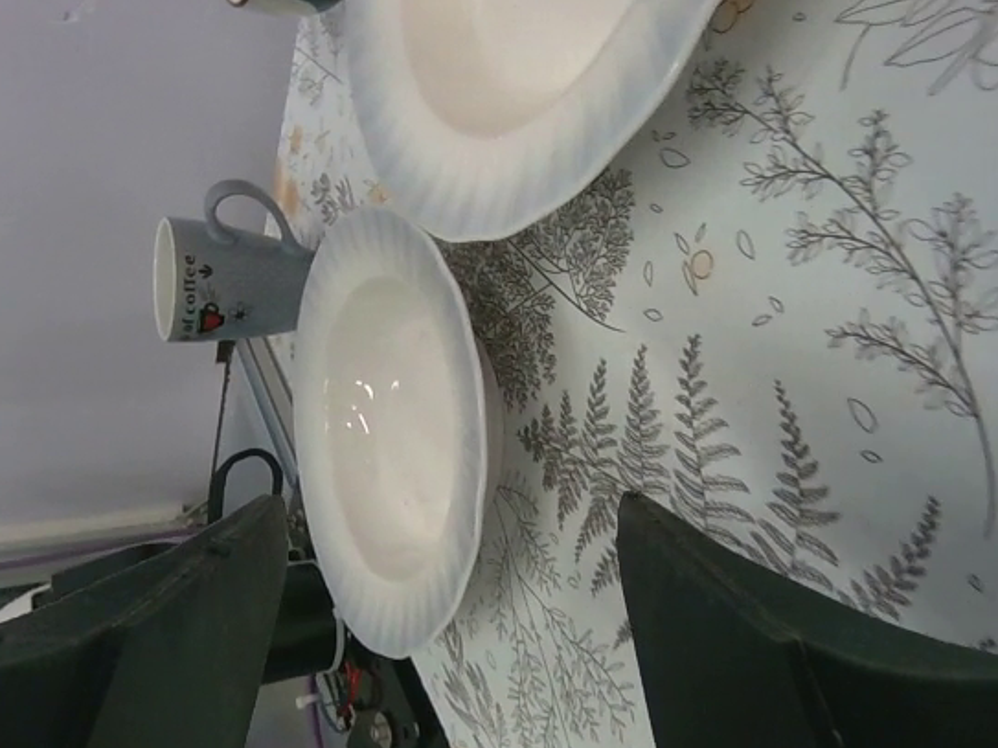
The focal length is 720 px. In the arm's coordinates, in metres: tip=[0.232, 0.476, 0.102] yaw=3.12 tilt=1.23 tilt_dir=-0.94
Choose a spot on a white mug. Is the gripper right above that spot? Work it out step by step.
White mug: at (210, 274)
Spot straight below the gripper: (723, 488)
Offset right in the image ~ -0.270 m
Offset up in the image ~ 0.089 m
Image right, in the arm's axes = (cos(yaw), sin(yaw)) = (cos(3.12), sin(3.12)) = (-1.000, 0.022)
Image up, in the arm's axes = (-sin(yaw), cos(yaw)) = (-0.022, -1.000)
Move = offset right * image right + offset up * image up = -0.270 * (-1.000, 0.022) + 0.089 * (-0.022, -1.000) = (0.268, -0.095) m
Target = tip + move = (0.232, 0.476) + (0.268, -0.095) = (0.500, 0.381) m
Distance to move = sqrt(0.268**2 + (-0.095)**2) = 0.284 m
Lined up (within 0.02 m)? 0.284 >= 0.02, so no
